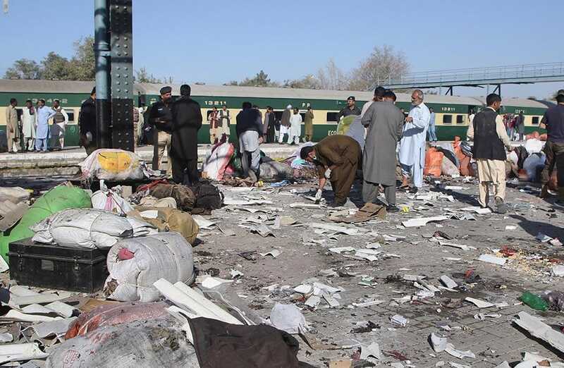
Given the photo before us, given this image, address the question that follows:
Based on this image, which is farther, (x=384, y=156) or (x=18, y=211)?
(x=384, y=156)

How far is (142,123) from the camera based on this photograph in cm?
2731

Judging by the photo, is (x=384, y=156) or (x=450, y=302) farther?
(x=384, y=156)

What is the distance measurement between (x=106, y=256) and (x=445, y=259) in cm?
380

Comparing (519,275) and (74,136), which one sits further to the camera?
(74,136)

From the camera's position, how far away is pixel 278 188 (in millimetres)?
13055

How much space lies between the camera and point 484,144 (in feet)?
34.3

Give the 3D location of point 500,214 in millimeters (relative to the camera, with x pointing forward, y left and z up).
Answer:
(10312, -3602, -505)

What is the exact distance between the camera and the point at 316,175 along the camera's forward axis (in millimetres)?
15383

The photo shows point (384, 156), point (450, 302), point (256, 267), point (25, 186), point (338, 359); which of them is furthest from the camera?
point (25, 186)

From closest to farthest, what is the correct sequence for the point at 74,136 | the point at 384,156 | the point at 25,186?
the point at 384,156 < the point at 25,186 < the point at 74,136

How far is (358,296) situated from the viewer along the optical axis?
225 inches

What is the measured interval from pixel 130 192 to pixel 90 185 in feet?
2.06

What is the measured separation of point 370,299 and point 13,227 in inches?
145

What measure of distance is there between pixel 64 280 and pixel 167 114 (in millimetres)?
7063

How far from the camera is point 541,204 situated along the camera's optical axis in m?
11.5

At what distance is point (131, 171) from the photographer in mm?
9375

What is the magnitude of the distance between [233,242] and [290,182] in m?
6.24

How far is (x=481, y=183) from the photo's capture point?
10789 mm

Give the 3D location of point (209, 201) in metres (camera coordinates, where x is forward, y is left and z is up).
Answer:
(9.73, 1.13, -0.27)

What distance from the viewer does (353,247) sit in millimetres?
7746

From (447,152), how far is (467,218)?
6.91 metres

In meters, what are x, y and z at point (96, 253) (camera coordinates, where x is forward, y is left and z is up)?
(5.54, 1.64, -0.61)
